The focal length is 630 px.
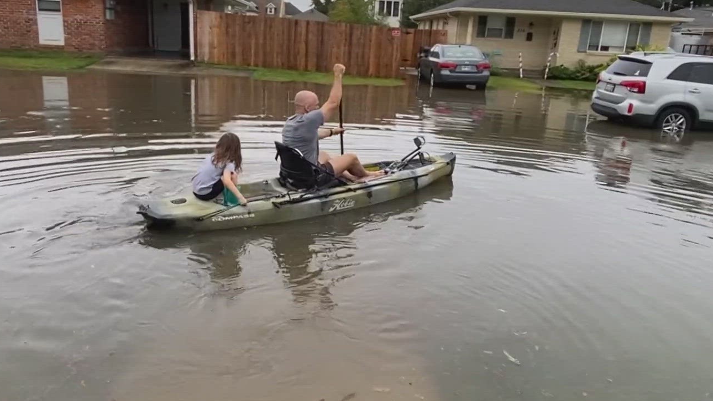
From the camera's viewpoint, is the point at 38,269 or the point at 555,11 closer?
the point at 38,269

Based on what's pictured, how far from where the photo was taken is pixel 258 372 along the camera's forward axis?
3.90 metres

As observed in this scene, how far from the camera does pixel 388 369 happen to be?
4.04 meters

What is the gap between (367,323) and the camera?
15.1 feet

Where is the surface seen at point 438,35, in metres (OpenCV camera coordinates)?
(3.05, -6.21, 23.81)

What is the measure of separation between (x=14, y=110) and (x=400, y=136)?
24.2 ft

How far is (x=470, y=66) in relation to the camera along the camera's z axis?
20.0m

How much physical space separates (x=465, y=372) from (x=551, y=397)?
0.53m

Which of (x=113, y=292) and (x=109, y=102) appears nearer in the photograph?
(x=113, y=292)

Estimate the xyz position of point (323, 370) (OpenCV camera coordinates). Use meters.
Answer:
(-0.21, 1.06, 3.97)

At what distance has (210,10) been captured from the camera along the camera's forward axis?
2597 cm

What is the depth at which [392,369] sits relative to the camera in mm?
4044

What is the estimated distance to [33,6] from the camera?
21.8m

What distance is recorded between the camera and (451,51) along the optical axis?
67.7ft

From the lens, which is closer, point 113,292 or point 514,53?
point 113,292

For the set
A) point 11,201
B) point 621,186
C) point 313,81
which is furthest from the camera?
point 313,81

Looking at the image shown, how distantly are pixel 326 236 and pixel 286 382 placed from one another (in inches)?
104

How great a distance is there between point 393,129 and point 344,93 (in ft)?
19.0

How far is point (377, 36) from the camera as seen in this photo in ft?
73.4

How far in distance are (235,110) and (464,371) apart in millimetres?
10546

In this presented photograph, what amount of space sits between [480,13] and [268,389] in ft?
84.4

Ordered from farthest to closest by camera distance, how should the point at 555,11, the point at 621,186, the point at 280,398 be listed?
the point at 555,11 > the point at 621,186 > the point at 280,398

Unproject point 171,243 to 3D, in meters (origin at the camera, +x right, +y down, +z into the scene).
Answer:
(-1.73, 0.40, 5.84)
